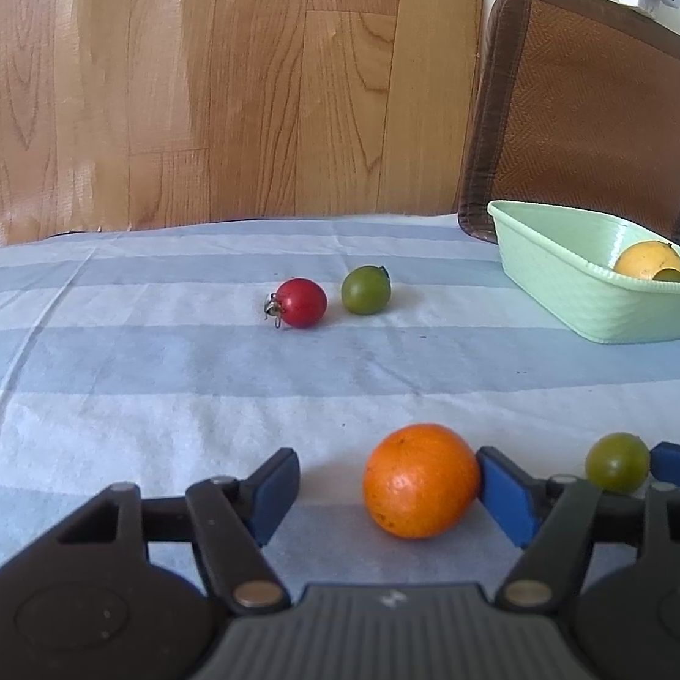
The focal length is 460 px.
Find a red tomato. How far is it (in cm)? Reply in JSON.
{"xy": [300, 302], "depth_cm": 24.2}
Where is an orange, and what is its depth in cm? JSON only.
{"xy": [420, 479], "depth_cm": 13.1}
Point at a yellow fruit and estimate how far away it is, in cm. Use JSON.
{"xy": [649, 259], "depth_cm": 29.2}
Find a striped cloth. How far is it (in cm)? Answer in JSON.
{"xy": [136, 395], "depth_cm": 18.9}
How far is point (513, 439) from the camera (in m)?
0.196
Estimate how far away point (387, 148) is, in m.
0.446
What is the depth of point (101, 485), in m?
0.144
